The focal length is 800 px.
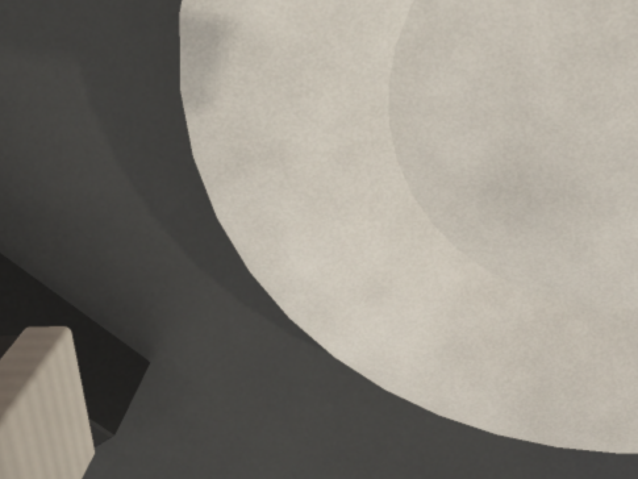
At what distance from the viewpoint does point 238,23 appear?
0.16 m

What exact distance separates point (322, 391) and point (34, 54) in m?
0.12

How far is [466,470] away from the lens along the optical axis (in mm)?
255

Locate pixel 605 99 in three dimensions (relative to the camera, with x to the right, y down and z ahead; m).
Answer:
(0.060, -0.029, 0.161)

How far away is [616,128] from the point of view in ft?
0.54

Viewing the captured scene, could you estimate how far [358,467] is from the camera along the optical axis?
0.27 metres

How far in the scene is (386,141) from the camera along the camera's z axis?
0.18 meters

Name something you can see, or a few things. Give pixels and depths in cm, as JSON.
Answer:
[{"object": "plate", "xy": [576, 144], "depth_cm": 16.8}]

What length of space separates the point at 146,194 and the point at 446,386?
92 millimetres

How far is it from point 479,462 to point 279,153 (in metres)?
0.13

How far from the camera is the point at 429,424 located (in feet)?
0.80

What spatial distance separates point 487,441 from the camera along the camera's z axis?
0.800 ft

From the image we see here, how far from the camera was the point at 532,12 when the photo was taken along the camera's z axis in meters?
0.15

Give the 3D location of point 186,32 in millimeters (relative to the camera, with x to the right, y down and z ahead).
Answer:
(-26, -40, 157)

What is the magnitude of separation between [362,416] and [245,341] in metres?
0.04
